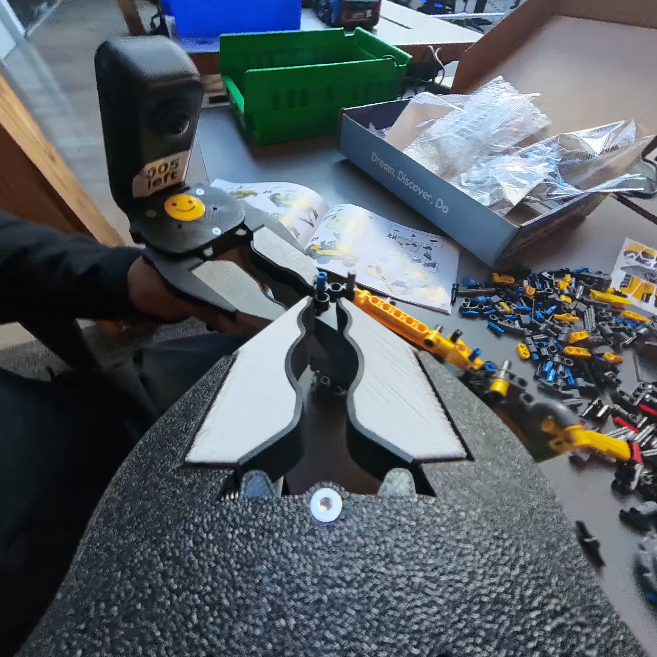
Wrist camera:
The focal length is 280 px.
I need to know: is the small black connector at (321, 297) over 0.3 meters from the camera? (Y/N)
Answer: N
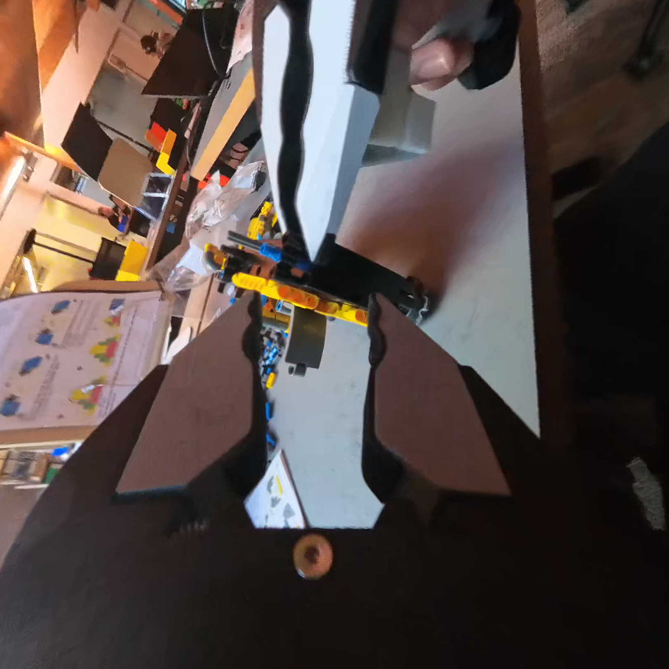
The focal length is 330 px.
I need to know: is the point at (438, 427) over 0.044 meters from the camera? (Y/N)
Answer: Y
